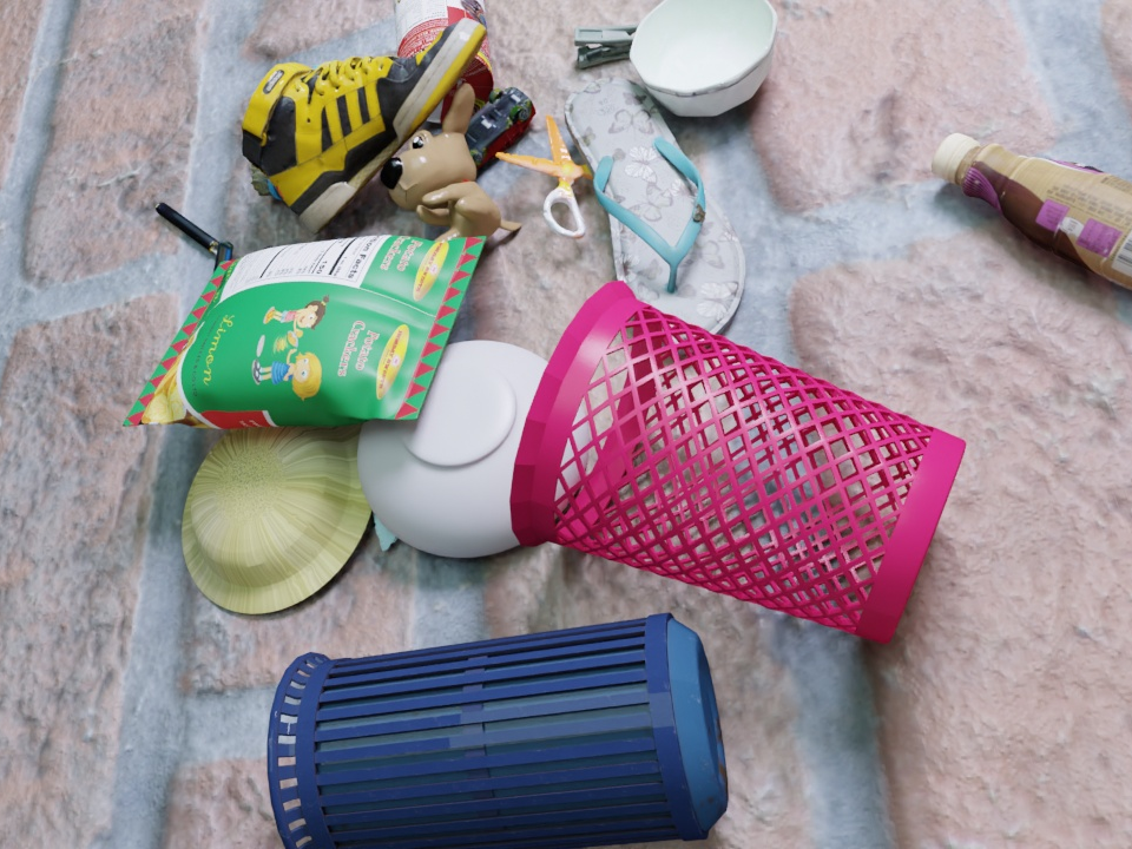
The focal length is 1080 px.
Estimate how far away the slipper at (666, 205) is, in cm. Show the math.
Opposite edges: (574, 91), (722, 332)
True size across the view ≈ 21.9 cm
Size in the image = √((722 - 574)² + (332 - 91)²) = 283 px
Distance from the camera = focal length × true size / size in the image = 1080 × 21.9 / 283 = 83.6 cm
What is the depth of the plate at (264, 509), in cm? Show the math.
Opposite edges: (182, 516), (371, 515)
True size across the view ≈ 14.9 cm
Size in the image = √((371 - 182)² + (516 - 515)²) = 189 px
Distance from the camera = focal length × true size / size in the image = 1080 × 14.9 / 189 = 85.1 cm
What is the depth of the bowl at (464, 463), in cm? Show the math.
Opposite edges: (456, 342), (456, 558)
True size across the view ≈ 15.9 cm
Size in the image = 558 - 342 = 216 px
Distance from the camera = focal length × true size / size in the image = 1080 × 15.9 / 216 = 79.5 cm
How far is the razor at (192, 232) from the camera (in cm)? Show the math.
Opposite edges: (162, 202), (226, 261)
True size across the view ≈ 8.5 cm
Size in the image = √((226 - 162)² + (261 - 202)²) = 87 px
Distance from the camera = focal length × true size / size in the image = 1080 × 8.5 / 87 = 105.5 cm
